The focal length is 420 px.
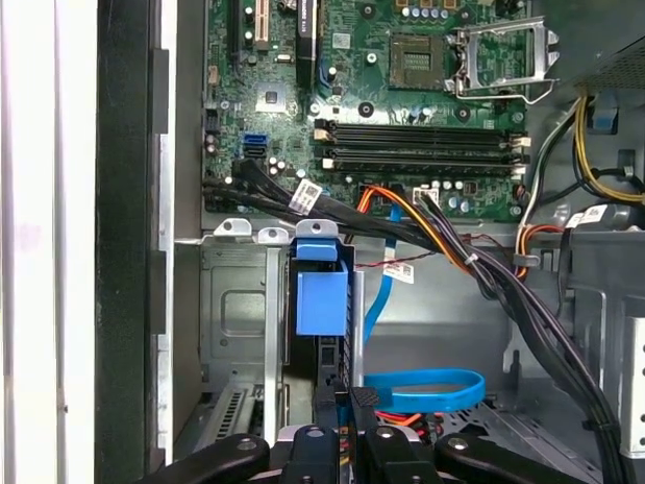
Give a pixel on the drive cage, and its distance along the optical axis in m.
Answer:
[241, 306], 0.321 m

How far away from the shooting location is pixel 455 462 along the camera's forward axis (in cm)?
10.2

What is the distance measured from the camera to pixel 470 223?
32.4 centimetres

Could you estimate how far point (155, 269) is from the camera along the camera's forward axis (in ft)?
0.509

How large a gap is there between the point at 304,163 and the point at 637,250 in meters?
0.211

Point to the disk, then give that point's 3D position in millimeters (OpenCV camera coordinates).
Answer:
(321,294), at (0, 22, 171)

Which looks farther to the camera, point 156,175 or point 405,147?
point 405,147

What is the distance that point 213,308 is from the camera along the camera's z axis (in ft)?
1.048

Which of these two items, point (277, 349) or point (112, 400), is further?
point (277, 349)

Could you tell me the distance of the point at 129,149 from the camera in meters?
0.149

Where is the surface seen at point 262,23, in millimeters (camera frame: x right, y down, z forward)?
(-43, -156, 295)

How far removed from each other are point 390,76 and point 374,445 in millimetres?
276

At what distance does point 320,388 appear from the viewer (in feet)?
0.553

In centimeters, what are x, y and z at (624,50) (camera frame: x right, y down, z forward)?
(17.4, -11.0, 24.0)

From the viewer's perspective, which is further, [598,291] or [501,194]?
[501,194]

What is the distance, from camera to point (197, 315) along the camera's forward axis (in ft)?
1.001

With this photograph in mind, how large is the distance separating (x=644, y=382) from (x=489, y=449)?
11.9 centimetres

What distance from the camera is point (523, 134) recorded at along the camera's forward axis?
310mm

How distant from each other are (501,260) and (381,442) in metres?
0.256
